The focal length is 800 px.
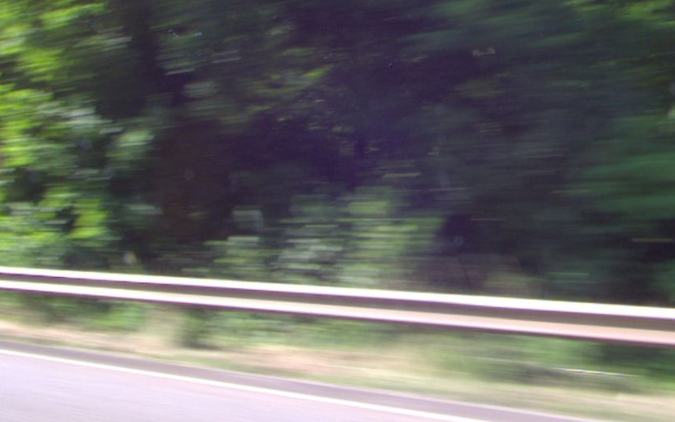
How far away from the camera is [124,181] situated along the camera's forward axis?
15.0 meters

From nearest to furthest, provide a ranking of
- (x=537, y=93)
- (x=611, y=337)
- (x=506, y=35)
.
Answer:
(x=611, y=337) → (x=537, y=93) → (x=506, y=35)

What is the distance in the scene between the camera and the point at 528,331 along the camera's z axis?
22.1 feet

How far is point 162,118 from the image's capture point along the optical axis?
13933 mm

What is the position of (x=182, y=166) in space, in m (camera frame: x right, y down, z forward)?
(-3.18, -0.88, 16.70)

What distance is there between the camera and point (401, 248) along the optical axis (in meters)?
11.7

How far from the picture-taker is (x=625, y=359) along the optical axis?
10291 millimetres

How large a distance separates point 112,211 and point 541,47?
8427 millimetres

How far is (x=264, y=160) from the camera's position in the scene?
16857mm

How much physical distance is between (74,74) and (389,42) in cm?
563

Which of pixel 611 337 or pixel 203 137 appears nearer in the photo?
pixel 611 337

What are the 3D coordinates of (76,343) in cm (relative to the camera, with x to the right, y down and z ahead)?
(-293, 144, 916)

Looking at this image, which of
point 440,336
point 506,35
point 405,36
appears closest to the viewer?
point 440,336

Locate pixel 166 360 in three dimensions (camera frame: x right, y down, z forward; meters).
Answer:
(-1.74, 1.48, 8.31)

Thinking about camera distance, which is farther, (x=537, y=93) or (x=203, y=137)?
(x=203, y=137)

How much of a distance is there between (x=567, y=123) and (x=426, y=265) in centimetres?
324

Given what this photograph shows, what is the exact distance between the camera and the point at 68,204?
14041 mm

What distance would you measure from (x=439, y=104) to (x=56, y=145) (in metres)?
6.62

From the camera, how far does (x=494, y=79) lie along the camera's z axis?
537 inches

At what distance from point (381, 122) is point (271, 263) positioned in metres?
2.85

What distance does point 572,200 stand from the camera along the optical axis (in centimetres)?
1062

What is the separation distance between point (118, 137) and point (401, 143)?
17.8 ft

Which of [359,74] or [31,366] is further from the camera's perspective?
[359,74]
